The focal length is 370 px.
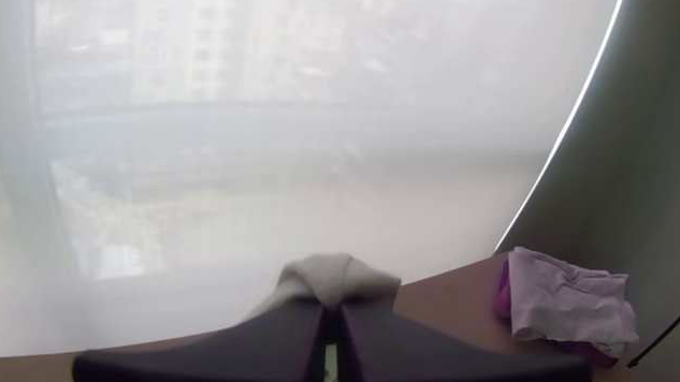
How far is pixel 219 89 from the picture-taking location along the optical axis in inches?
20.63

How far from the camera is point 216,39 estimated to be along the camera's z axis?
47.3cm

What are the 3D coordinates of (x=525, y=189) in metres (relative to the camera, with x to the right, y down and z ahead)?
(0.604, -0.009, 1.099)

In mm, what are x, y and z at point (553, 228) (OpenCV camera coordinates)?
(930, 153, 1416)

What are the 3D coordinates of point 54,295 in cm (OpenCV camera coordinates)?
(-59.5, 21.3, 58.1)

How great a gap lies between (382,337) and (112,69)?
522 millimetres

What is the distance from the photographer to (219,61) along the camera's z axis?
49.8 centimetres

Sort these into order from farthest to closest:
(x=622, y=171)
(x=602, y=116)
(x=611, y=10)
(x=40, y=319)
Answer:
1. (x=622, y=171)
2. (x=602, y=116)
3. (x=611, y=10)
4. (x=40, y=319)

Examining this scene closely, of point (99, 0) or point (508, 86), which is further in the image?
point (508, 86)

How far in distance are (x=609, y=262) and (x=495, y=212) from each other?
1.179 m

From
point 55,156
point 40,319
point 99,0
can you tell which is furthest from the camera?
point 40,319

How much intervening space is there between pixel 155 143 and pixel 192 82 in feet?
0.380

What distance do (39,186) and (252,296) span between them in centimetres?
54.0

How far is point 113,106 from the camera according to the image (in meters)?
0.457

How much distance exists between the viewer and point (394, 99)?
674 mm

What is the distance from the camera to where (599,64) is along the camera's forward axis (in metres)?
0.880

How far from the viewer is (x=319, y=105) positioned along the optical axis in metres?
0.619

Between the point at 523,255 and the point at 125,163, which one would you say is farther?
the point at 523,255

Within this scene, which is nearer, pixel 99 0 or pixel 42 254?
pixel 99 0

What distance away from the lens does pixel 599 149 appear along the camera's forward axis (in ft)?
4.013

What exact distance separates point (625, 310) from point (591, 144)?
0.832 metres

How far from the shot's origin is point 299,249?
80.5 centimetres

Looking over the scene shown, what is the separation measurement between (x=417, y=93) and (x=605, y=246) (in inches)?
66.88
